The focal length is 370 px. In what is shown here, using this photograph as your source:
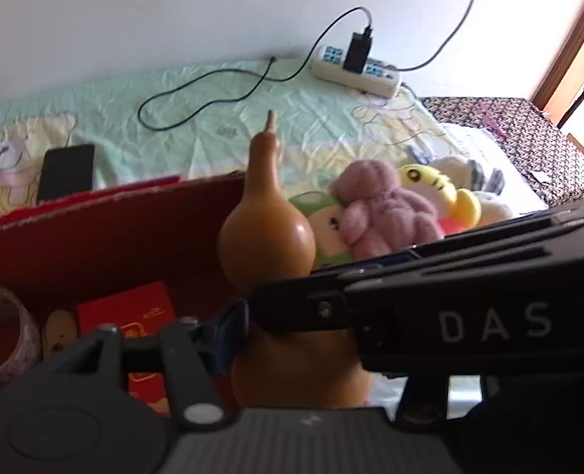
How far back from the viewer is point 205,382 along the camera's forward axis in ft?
0.241

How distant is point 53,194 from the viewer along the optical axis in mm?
357

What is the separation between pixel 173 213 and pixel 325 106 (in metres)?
0.389

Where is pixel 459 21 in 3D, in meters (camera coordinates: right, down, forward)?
(0.407, -0.526, 0.727)

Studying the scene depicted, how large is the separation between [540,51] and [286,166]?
1125 millimetres

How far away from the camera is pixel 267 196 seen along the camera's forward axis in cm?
13.9

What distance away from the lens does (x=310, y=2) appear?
57.3 centimetres

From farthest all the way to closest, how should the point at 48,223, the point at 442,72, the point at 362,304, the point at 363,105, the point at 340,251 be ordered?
the point at 442,72 → the point at 363,105 → the point at 340,251 → the point at 48,223 → the point at 362,304

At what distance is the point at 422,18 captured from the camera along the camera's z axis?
690mm

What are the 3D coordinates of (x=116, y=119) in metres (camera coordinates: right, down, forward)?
(-0.253, -0.163, 0.466)

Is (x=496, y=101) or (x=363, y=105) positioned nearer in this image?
(x=363, y=105)

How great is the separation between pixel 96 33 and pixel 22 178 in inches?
10.12

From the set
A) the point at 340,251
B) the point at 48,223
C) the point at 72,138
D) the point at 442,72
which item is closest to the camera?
the point at 48,223

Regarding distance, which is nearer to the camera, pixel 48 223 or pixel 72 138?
pixel 48 223

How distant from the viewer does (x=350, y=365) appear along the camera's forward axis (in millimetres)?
115

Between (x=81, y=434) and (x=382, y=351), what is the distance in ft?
0.203

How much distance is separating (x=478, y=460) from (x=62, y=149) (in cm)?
50.0

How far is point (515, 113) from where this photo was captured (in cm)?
102.1

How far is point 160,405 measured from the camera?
9.15 inches

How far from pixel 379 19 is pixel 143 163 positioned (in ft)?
1.842

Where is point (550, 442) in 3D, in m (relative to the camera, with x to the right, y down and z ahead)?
(0.044, 0.037, 0.045)

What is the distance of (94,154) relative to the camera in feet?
1.331

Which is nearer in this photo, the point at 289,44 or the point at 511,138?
the point at 289,44
